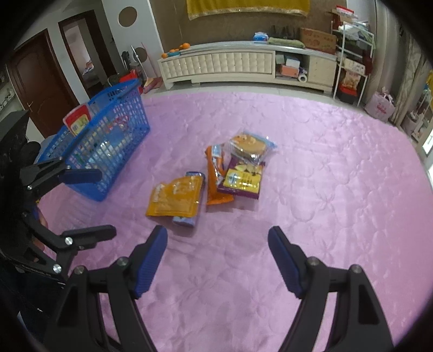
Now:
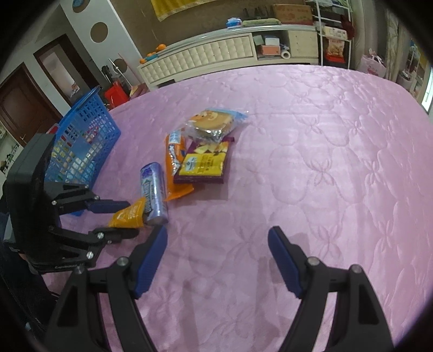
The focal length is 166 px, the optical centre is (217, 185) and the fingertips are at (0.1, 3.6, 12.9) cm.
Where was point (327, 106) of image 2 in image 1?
[338, 148]
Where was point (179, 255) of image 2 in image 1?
[216, 250]
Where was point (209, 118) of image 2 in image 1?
[249, 142]
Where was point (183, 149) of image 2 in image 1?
[223, 163]
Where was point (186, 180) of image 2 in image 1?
[228, 191]
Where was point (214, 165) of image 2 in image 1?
[252, 183]
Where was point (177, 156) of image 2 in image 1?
[218, 168]
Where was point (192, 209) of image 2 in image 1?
[229, 215]
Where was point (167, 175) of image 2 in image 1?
[210, 183]
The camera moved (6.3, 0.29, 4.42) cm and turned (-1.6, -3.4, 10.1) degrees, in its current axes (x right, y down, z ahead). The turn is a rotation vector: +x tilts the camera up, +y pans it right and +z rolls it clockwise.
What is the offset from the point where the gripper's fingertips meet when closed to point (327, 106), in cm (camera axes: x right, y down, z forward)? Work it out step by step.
In image 1: (338, 148)
Lens distortion: too large to triangulate
Estimated depth ≈ 19.9 cm
Right of the camera ≈ 17.6 cm
Down from the camera ≈ -12.6 cm
Offset = (right, down, depth) - fingertips = (17.6, -12.6, 19.9) - (0.1, 3.6, 12.9) = (17.5, -16.2, 7.0) cm
Between the fingers? no
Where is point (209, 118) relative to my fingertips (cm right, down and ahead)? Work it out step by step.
In image 1: (249, 142)
Lens distortion: small
Without the rotation = (249, 142) rotated by (1.6, 3.4, -10.1) degrees = (251, 131)
Parallax in x = 251 - 209 = 42 px
Pixels from centre = 251 - 217 = 34 px
Depth = (focal length · move right - pixels from centre · move ahead) / parallax = (166 · 6.3 - 34 · 4.42) / 42 = (1045.8 - 150.28) / 42 = 895.52 / 42 = 21.3 cm
Right of the camera ≈ -1.1 cm
Down from the camera ≈ -9.2 cm
Offset = (right, down, depth) - fingertips = (-1.1, -9.2, 21.3) - (0.1, 3.6, 12.9) = (-1.2, -12.8, 8.4) cm
Between the fingers? no
